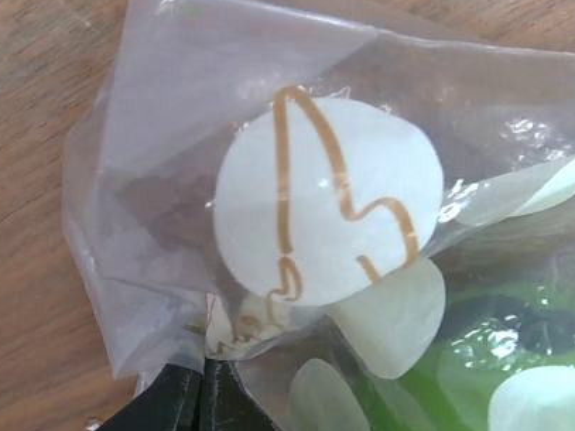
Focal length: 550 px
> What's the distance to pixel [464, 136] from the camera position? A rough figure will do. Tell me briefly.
13 cm or so.
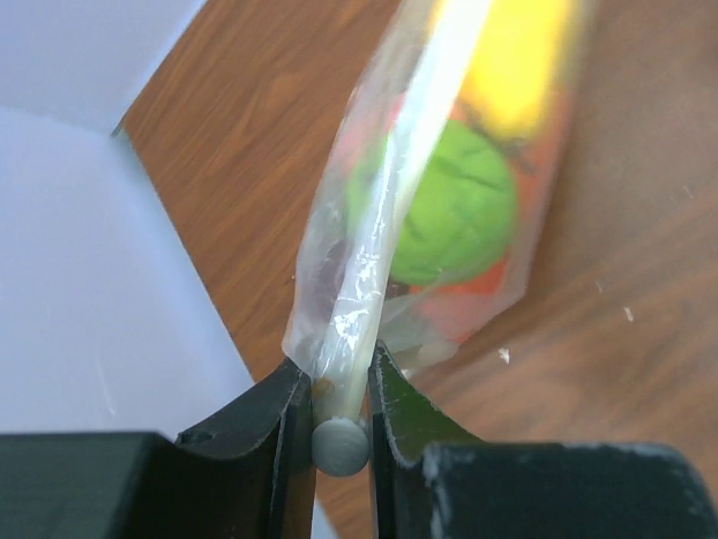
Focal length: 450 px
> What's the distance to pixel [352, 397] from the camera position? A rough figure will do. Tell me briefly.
11 cm or so.
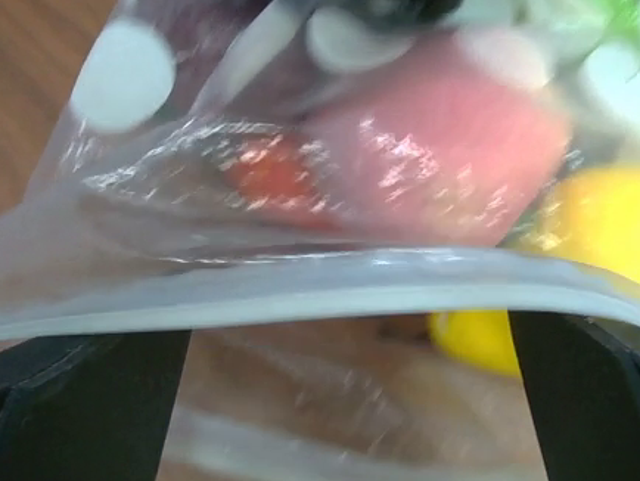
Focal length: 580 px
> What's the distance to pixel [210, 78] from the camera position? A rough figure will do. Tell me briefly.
16 cm or so.
